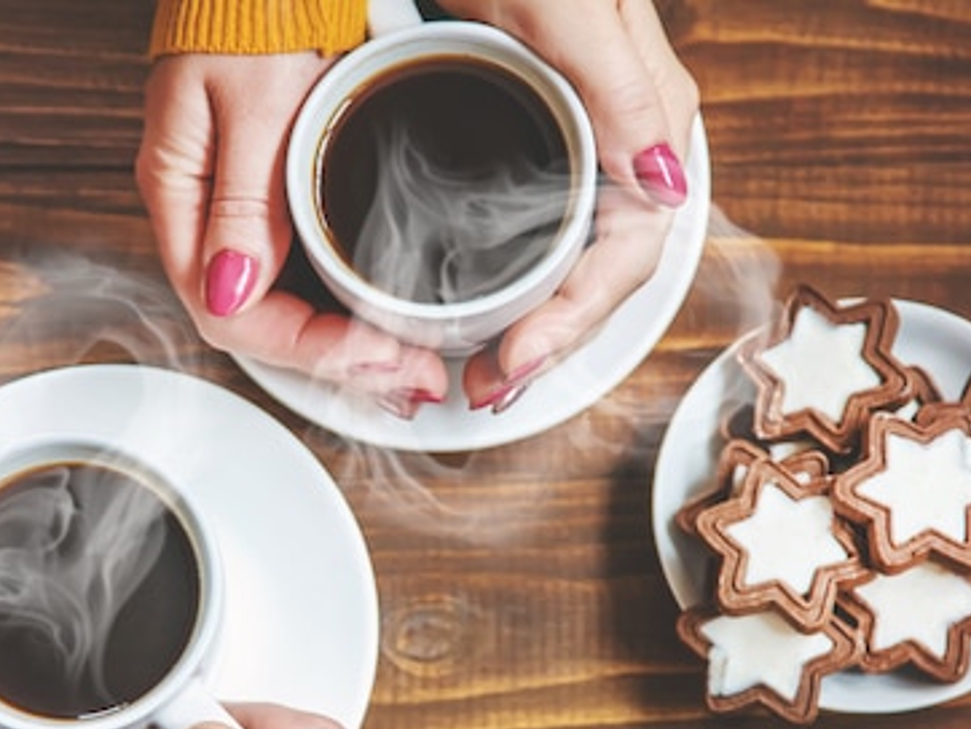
Tell me the distance from the viewpoint to pixel (12, 237).
(1) 16.0 in
(2) 27.1 in
(3) 45.8 in
(4) 77.4 in
2
Is the iced cookie at (765, 660) less than 40 in away from where the picture was taken?
(1) No
(2) Yes
2
The iced cookie at (765, 660) and the white coffee cup at (65, 590): distance?
(1) 3.6 in
(2) 11.8 in
(3) 7.9 in
(4) 5.3 in
3
